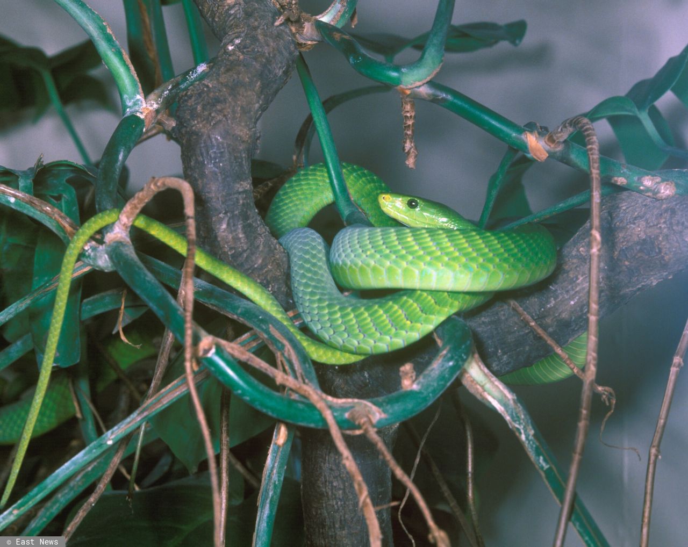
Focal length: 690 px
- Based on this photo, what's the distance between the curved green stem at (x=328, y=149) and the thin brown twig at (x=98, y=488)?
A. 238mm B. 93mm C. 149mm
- A
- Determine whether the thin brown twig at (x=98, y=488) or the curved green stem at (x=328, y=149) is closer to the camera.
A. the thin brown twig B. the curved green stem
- A
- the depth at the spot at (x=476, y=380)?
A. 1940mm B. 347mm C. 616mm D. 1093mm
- B
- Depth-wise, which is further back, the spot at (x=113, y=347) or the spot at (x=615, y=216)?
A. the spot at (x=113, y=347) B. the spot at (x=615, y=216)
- A
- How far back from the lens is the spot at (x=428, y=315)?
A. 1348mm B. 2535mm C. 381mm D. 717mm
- C
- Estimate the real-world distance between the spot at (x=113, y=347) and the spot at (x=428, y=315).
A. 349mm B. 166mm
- A
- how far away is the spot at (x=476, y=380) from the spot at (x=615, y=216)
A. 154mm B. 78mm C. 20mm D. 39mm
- A
